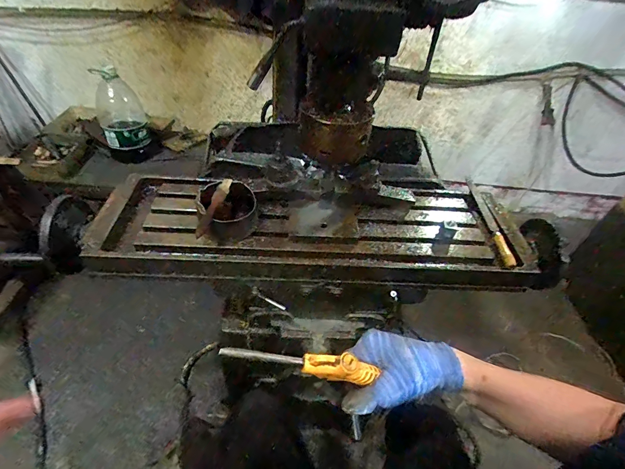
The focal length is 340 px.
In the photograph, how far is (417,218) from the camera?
0.71m

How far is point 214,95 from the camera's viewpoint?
5.625ft

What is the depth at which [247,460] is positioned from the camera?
93.7 centimetres

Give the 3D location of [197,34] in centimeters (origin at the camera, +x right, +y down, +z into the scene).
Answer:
(-50.3, -87.4, 150.8)

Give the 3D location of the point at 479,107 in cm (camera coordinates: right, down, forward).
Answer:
(80.4, -61.2, 165.8)

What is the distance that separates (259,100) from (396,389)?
1.67 metres

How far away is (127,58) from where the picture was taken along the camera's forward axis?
1597mm

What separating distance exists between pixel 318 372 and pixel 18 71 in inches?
81.83

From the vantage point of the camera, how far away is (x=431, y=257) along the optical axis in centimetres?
63.2

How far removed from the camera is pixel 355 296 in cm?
66.9

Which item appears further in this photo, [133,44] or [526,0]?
[133,44]

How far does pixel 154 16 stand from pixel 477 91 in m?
1.47

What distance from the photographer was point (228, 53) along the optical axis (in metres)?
1.55

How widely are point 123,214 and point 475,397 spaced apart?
2.149 feet

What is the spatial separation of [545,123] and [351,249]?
156.4 cm

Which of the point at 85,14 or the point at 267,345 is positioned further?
the point at 85,14

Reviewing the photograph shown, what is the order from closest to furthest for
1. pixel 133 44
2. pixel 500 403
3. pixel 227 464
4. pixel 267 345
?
pixel 500 403, pixel 267 345, pixel 227 464, pixel 133 44

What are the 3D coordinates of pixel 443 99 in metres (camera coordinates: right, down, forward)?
(0.648, -0.668, 1.703)

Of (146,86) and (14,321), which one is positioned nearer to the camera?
(14,321)

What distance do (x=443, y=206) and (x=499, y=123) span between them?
125.0 centimetres

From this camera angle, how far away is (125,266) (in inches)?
23.16

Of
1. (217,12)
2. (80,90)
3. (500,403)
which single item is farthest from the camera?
(80,90)

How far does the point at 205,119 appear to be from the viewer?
1803 mm
